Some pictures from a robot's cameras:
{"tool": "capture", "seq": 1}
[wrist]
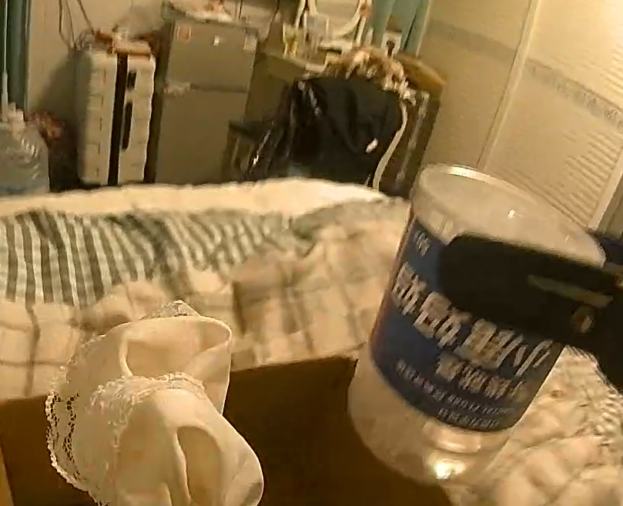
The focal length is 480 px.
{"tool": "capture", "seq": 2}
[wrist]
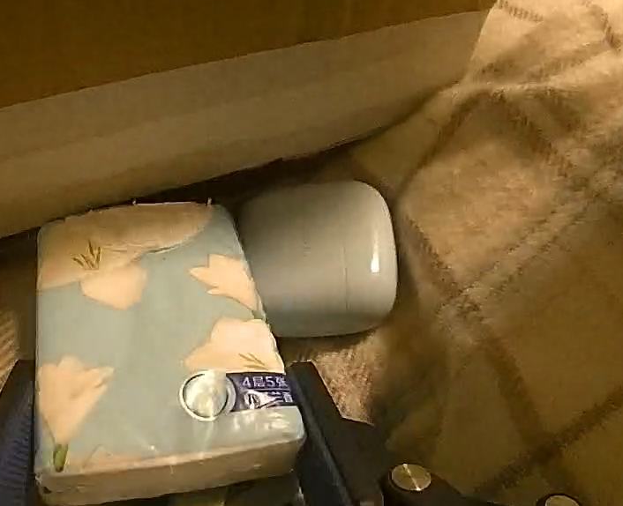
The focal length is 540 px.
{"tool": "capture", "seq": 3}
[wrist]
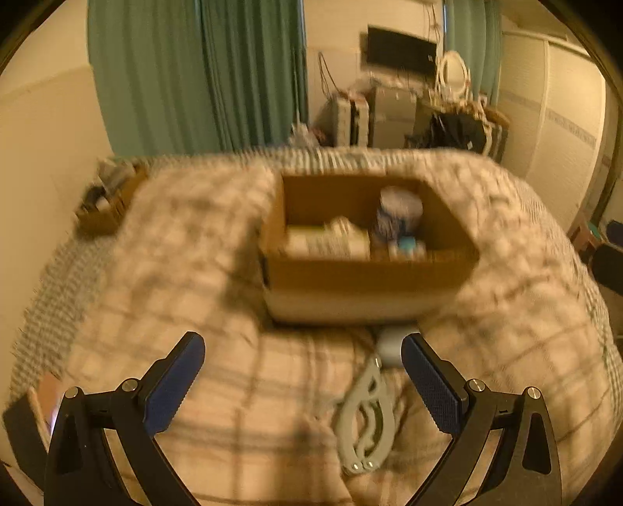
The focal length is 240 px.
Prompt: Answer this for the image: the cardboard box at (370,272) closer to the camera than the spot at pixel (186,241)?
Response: yes

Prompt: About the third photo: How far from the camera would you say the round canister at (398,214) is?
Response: 286 mm

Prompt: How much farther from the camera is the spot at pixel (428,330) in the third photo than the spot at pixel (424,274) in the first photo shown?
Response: 114 mm

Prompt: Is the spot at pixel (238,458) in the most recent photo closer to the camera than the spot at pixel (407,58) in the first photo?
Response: yes

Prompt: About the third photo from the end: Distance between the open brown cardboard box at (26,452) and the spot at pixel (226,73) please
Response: 2036 mm

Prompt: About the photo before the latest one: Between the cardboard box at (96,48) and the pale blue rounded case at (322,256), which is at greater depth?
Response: the pale blue rounded case

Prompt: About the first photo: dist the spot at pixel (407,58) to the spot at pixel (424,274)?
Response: 2883 mm

